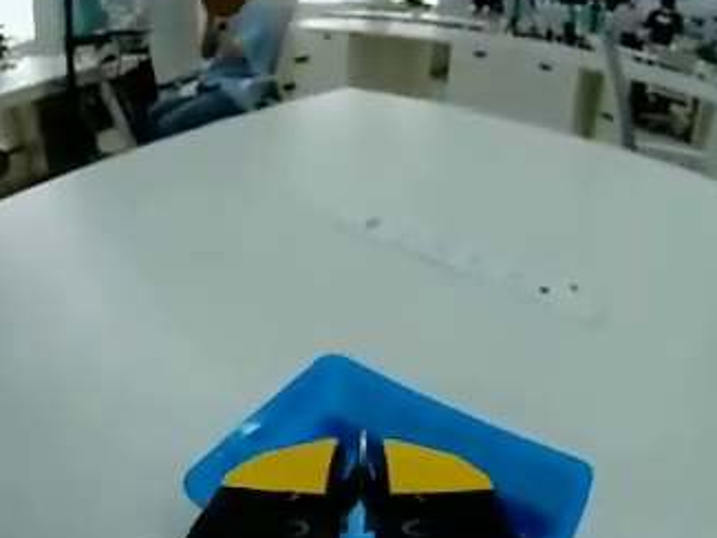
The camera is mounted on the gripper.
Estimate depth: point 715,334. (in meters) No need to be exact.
The depth is 0.35 m.
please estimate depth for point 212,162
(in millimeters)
Depth: 676 mm.
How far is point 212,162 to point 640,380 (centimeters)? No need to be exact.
63 cm
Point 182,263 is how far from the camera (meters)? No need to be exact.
0.44 m or so.
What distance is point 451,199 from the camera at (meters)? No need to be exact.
It's about 0.58 m away.
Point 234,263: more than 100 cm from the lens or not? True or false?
false
